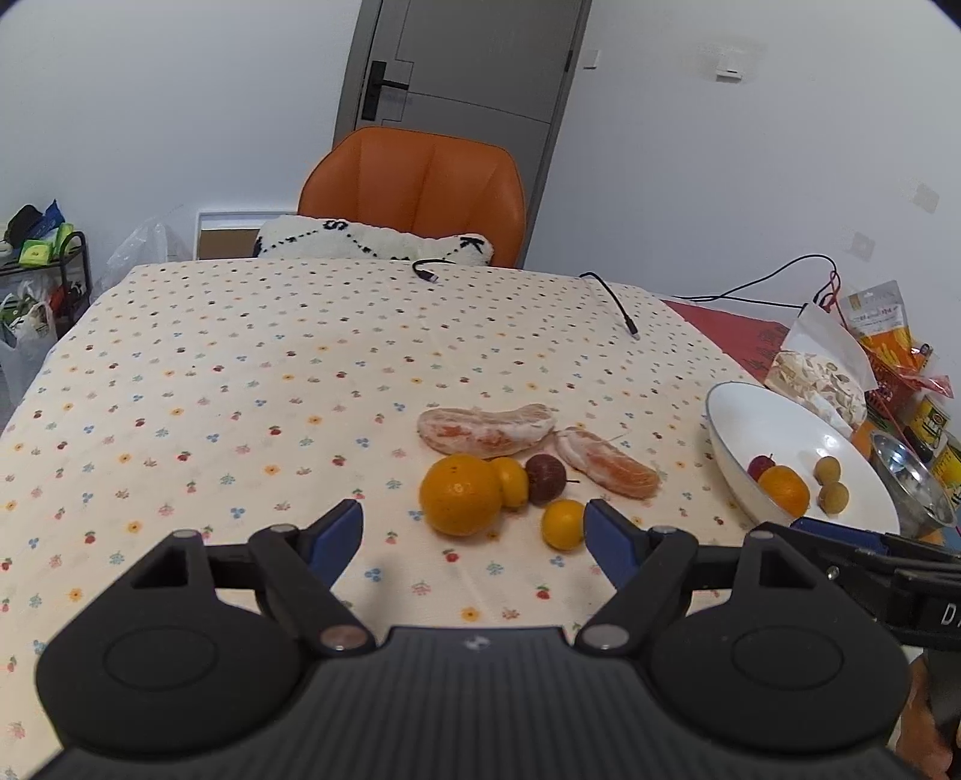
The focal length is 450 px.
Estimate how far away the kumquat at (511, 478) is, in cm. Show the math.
Physical size: about 2.7 cm
Opposite edges: (505, 457), (520, 508)
Apparent size = sqrt((520 - 505)^2 + (508 - 457)^2) = 53 px
Depth = focal length * physical size / apparent size = 450 * 2.7 / 53 = 22.9 cm
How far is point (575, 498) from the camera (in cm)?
24.8
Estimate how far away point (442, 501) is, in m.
0.193
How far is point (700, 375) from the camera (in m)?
0.435
